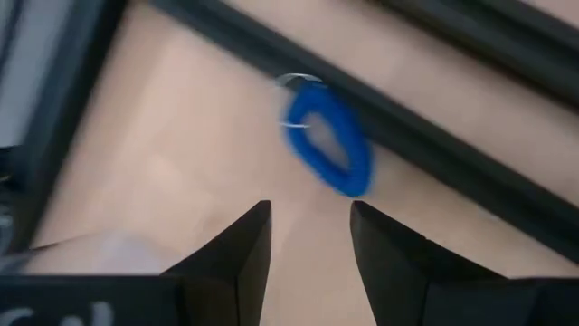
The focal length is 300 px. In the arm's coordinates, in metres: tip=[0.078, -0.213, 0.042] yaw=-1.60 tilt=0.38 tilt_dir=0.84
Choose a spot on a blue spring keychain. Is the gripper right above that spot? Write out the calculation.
Blue spring keychain: at (317, 100)
Going straight down, the gripper lands at: (334, 192)
Error right in the picture ≈ -0.006 m
Error up in the picture ≈ 0.044 m
Picture right, in the arm's axes = (cos(yaw), sin(yaw)) = (cos(-1.60), sin(-1.60)) = (-0.029, -1.000)
Picture up, in the arm's axes = (-sin(yaw), cos(yaw)) = (1.000, -0.029)
Move = error right × picture right + error up × picture up = -0.006 × (-0.029, -1.000) + 0.044 × (1.000, -0.029) = (0.044, 0.005) m
Target = tip + move = (0.078, -0.213) + (0.044, 0.005) = (0.122, -0.208) m
Length of the move = √(0.044² + 0.005²) = 0.044 m
Lined up (within 0.02 m)? 0.044 ≥ 0.02, so no
